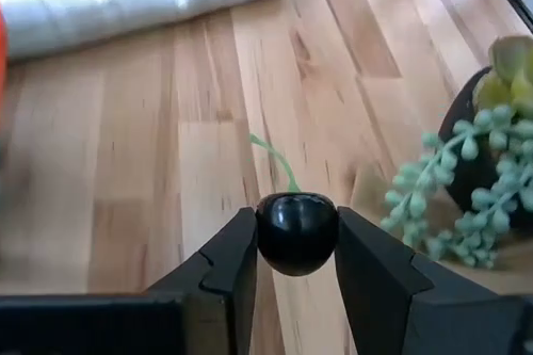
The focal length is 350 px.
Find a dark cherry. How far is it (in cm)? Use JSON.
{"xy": [296, 215], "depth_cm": 9.7}
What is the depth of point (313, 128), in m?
0.232
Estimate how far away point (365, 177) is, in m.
0.219
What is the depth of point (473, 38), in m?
0.330
